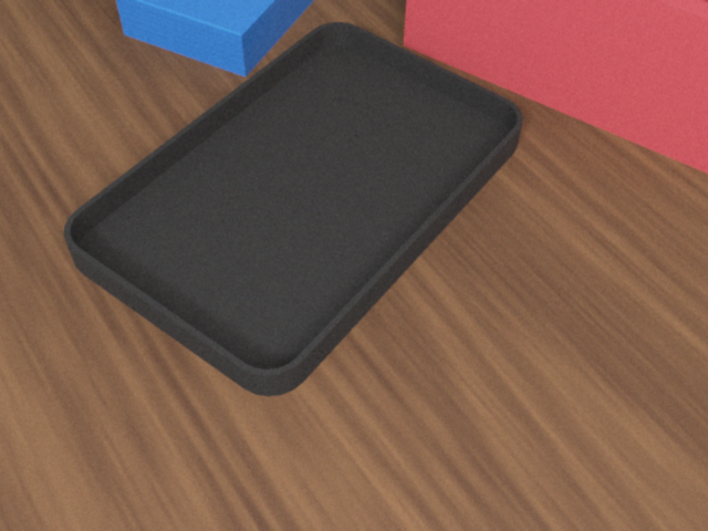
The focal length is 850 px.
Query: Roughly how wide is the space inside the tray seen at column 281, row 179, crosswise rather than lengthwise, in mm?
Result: 85
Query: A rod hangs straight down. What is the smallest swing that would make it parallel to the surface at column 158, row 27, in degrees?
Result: 0
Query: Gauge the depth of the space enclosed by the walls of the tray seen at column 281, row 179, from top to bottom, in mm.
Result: 9
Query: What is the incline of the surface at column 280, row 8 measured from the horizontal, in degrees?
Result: 90
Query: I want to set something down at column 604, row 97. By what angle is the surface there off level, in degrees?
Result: 90
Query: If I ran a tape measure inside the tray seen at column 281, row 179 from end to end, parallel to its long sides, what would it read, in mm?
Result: 135
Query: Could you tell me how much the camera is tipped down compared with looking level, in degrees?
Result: 52
